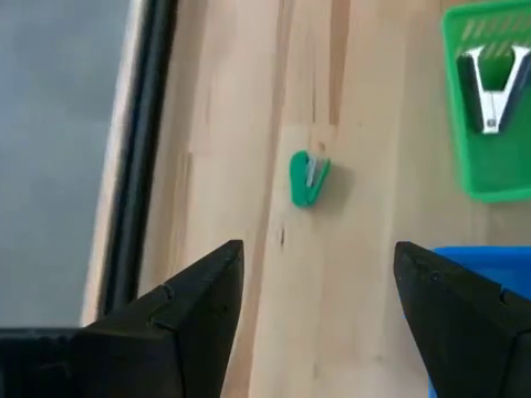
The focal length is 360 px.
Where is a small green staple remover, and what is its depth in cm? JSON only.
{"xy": [309, 178], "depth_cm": 25.0}
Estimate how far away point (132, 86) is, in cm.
27.7
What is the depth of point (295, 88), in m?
0.272
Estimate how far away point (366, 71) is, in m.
0.265
